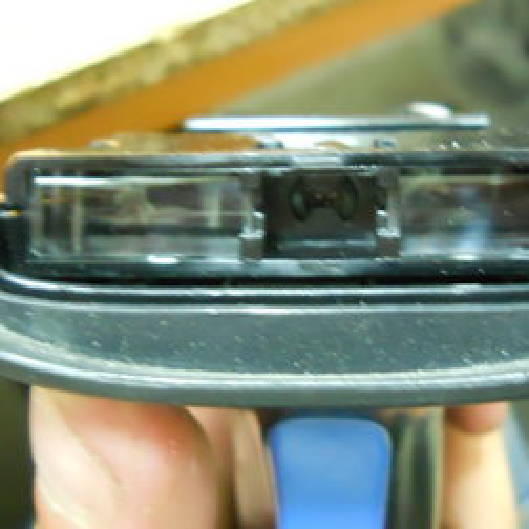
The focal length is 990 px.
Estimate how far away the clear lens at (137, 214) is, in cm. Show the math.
Edges: (28, 217), (247, 217)
Actual size ≈ 2.5 cm
Apparent size = 247 - 28 = 219 px
Distance from the camera = focal length × actual size / apparent size = 990 × 2.5 / 219 = 11.3 cm
